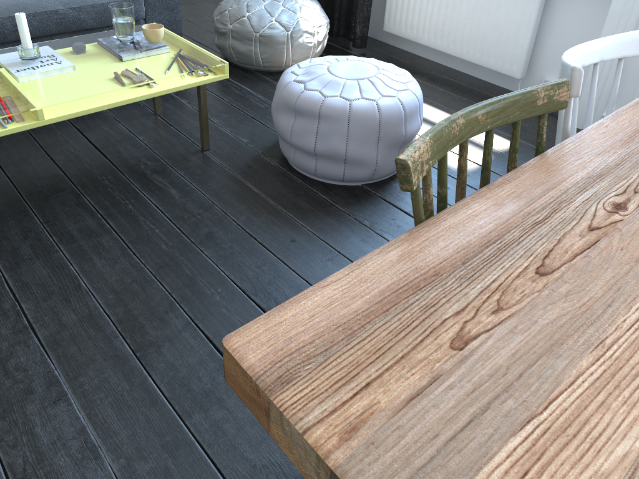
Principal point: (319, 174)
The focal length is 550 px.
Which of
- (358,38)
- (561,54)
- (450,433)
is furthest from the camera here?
(358,38)

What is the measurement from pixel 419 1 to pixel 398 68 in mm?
1131

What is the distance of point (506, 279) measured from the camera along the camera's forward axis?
69 centimetres

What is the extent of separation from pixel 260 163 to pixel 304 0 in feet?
4.29

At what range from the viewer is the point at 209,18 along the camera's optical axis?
3922 millimetres

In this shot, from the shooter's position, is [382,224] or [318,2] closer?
[382,224]

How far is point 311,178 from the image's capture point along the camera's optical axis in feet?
7.21

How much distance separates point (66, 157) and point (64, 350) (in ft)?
3.37

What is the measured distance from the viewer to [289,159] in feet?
7.26

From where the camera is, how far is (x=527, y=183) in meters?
0.88

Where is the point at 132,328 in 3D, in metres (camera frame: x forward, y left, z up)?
(1.50, 0.51, -0.42)

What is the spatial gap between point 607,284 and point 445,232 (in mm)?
208

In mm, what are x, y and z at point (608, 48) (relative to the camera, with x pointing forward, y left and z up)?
(1233, -649, 282)

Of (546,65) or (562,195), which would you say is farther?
(546,65)

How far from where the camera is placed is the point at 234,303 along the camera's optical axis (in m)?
1.60

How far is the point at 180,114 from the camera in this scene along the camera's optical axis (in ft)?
8.56

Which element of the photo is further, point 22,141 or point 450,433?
point 22,141

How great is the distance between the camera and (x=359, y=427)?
19.9 inches

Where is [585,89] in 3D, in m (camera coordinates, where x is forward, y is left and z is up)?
(2.61, -1.27, 0.40)

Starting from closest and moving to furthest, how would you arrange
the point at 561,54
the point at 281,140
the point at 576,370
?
the point at 576,370, the point at 281,140, the point at 561,54

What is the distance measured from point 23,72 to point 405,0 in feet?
30.6

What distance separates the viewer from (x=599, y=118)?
2608 mm

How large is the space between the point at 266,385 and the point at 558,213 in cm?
51
